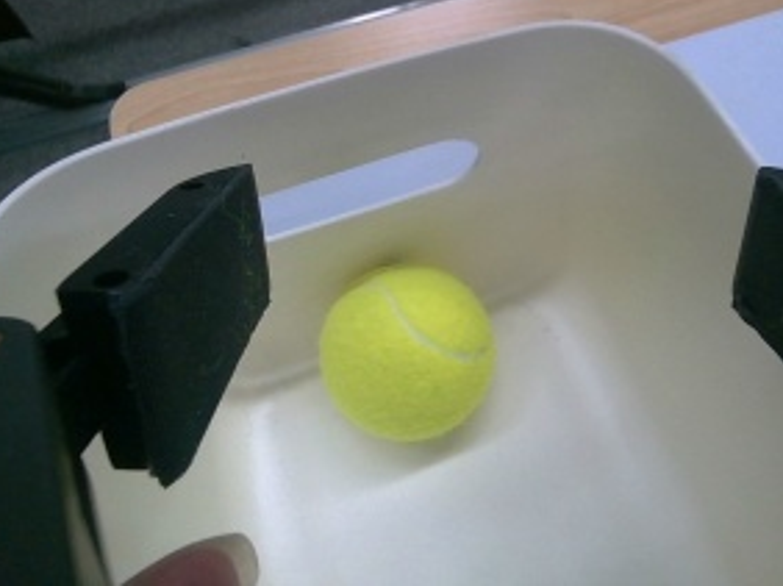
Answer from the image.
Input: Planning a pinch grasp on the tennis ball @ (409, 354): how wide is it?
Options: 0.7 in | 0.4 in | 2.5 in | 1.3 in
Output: 2.5 in
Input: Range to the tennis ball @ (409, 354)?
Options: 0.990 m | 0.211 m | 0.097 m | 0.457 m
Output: 0.211 m
